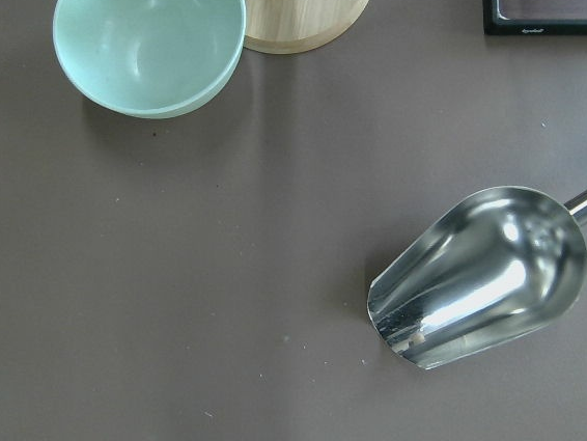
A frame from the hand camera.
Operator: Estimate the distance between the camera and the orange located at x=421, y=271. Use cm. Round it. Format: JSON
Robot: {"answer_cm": null}
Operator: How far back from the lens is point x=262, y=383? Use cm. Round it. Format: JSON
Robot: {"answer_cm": 35}
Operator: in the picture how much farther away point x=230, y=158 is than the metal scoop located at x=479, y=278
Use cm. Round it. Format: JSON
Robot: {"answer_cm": 5}
